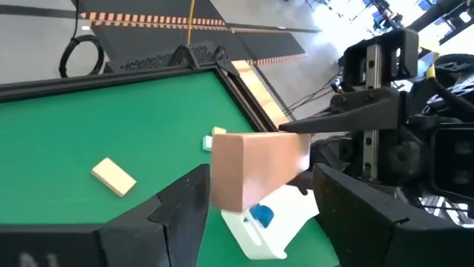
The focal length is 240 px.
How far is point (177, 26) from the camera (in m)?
1.99
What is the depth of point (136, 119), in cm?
45.5
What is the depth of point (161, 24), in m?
1.88
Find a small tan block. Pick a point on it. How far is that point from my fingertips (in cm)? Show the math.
Where the fingertips would meet: pixel (261, 178), depth ≈ 11.0 cm
Small tan block: pixel (113, 176), depth ≈ 36.6 cm
Ahead = object depth - fingertip depth = 36.6 - 11.0 = 25.6 cm
Right of the fingertips ≈ -20.2 cm
Down from the fingertips ≈ 4.3 cm
Straight-line distance = sqrt(ahead^2 + right^2 + down^2) = sqrt(25.6^2 + (-20.2)^2 + 4.3^2) = 32.9 cm
